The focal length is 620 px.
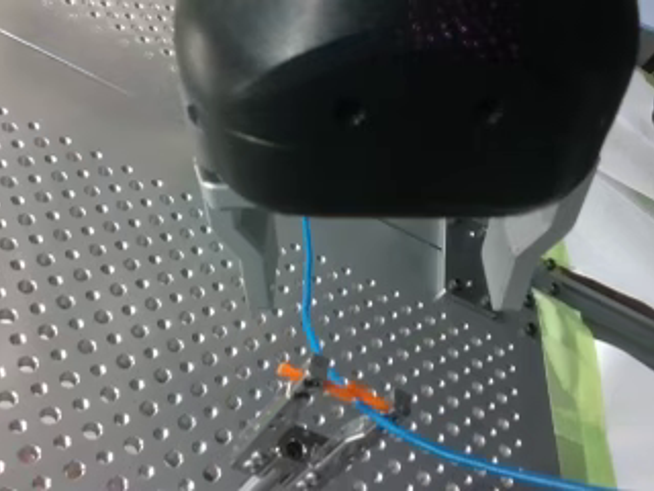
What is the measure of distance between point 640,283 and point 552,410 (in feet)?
0.81

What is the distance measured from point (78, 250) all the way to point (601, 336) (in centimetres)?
42.7

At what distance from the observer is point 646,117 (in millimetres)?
1009

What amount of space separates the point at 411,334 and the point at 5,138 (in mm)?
284

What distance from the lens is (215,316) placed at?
0.36 m

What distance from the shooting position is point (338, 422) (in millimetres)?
354

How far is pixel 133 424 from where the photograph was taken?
30.3 centimetres

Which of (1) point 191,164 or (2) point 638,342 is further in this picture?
(2) point 638,342

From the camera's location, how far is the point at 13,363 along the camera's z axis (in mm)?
296

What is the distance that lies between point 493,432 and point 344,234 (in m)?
0.17

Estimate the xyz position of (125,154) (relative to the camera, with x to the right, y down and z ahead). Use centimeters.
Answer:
(-13.2, -5.9, 41.2)

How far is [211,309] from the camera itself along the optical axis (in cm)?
36.6

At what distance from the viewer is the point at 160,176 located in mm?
414

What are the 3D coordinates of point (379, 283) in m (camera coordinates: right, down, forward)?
(0.037, 0.027, 0.444)

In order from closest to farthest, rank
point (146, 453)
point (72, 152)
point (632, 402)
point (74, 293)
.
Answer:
point (146, 453) → point (74, 293) → point (72, 152) → point (632, 402)

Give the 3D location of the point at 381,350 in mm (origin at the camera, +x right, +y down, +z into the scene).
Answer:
(36, 69, 404)

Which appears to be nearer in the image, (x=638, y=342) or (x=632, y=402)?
(x=632, y=402)

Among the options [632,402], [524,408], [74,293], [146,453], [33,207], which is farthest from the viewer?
[632,402]

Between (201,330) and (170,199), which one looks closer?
(201,330)

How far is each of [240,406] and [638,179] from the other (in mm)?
650

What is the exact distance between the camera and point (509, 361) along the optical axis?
45.4cm

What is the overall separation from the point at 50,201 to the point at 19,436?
0.465ft

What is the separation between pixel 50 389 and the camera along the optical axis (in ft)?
0.97
